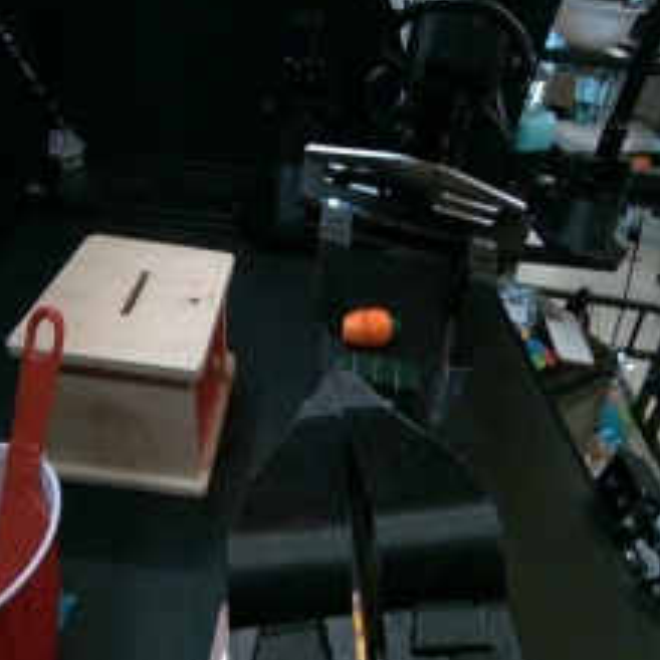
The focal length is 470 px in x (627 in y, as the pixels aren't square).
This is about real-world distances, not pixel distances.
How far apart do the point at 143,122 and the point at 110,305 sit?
20.48 inches

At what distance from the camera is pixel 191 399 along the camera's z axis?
37.9cm

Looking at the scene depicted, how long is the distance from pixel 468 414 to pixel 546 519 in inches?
4.34

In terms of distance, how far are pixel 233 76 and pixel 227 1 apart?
0.09 m

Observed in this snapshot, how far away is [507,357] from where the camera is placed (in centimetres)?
56.9

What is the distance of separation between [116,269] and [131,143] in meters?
0.49

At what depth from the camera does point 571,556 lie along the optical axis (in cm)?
39.6

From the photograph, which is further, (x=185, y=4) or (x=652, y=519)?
(x=185, y=4)

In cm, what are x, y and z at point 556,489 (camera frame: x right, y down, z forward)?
(21.3, 11.3, 44.4)

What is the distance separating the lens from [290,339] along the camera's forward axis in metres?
0.55

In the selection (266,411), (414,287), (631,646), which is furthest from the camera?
(414,287)

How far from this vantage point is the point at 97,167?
0.80 meters

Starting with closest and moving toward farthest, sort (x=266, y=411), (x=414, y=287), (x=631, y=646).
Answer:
1. (x=631, y=646)
2. (x=266, y=411)
3. (x=414, y=287)

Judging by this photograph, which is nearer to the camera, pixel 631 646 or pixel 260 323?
pixel 631 646

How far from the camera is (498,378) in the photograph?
1.774 feet

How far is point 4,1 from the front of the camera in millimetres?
669

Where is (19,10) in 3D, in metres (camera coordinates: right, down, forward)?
(-0.466, -0.360, 0.699)

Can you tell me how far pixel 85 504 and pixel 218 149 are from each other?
0.58 metres

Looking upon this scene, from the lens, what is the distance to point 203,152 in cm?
84.4

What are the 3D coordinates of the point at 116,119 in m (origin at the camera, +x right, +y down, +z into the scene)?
(-0.376, -0.278, 0.823)

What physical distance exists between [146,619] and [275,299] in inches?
13.06

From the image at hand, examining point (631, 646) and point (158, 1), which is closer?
point (631, 646)

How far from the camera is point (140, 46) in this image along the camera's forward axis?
30.33 inches
